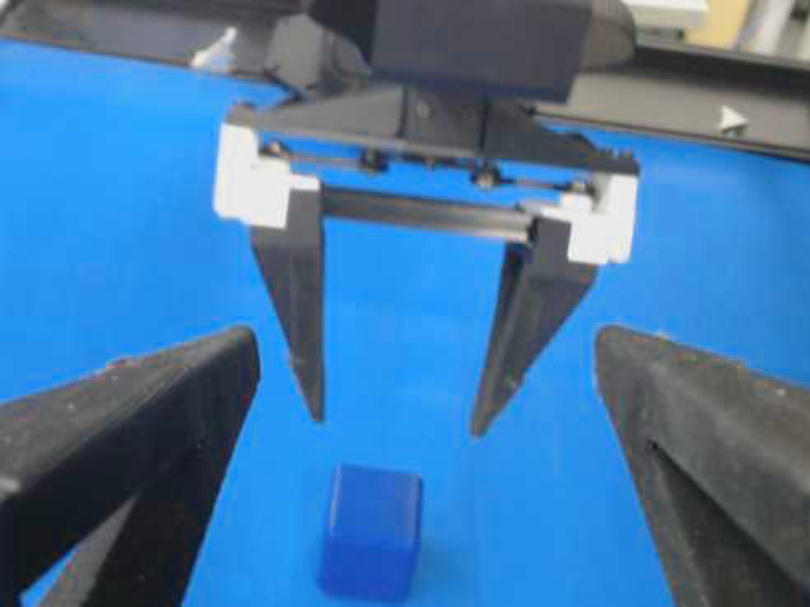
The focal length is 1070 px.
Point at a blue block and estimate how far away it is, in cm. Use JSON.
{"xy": [372, 532], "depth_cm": 42.2}
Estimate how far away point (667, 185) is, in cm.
76.8
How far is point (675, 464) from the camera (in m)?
0.13
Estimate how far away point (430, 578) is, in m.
0.47
